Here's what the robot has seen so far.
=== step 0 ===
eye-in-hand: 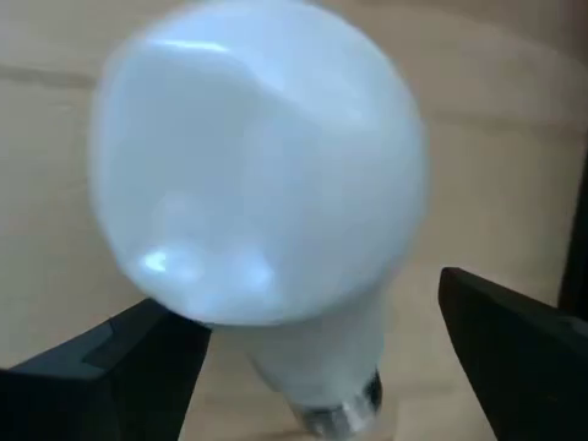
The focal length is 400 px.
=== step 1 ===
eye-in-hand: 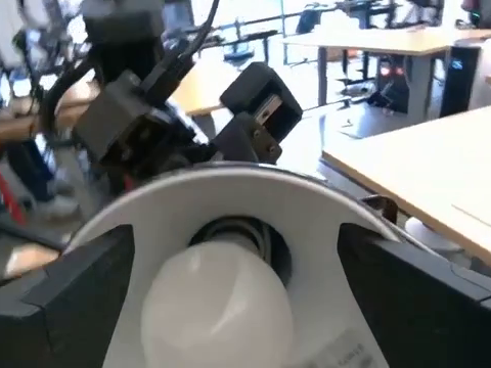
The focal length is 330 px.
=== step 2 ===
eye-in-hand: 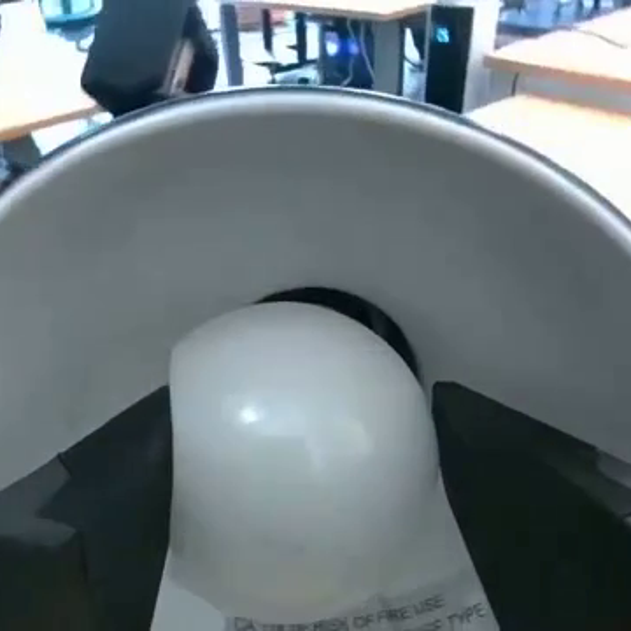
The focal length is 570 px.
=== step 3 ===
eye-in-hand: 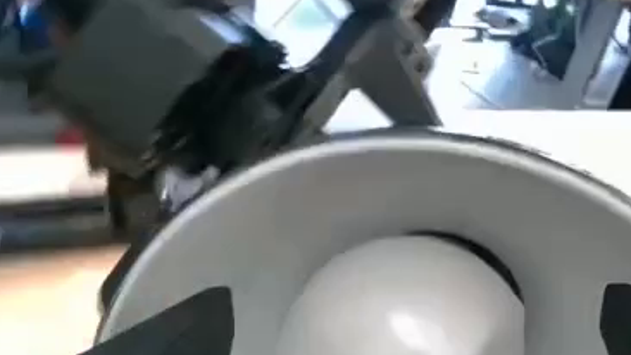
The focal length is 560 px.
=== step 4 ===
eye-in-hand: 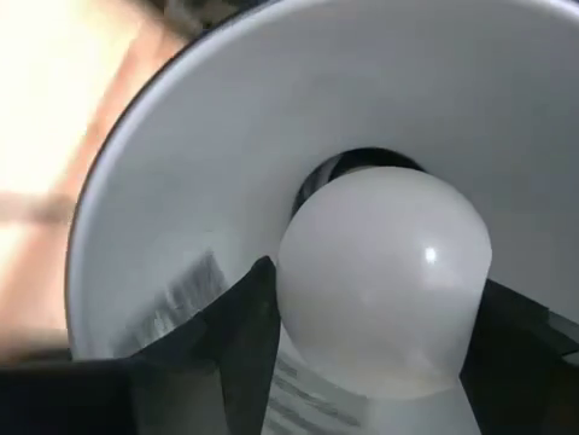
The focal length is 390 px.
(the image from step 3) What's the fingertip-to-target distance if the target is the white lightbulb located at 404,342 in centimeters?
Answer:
My estimate: 3.1 centimeters.
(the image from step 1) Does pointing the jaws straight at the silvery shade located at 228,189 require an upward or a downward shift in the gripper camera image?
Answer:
Up in the wrist-cam view.
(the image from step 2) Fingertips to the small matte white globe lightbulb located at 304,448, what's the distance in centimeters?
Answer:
Approximately 2.1 centimeters.
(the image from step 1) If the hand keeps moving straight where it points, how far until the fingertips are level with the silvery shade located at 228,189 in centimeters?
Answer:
Roughly 1.1 centimeters.
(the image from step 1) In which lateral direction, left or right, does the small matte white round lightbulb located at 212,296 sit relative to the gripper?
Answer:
Left for the small matte white round lightbulb located at 212,296.
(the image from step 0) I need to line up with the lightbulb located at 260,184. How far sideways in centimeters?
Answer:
That's 1.7 centimeters left.
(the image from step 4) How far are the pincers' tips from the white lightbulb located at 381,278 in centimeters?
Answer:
2.8 centimeters from the fingertips.
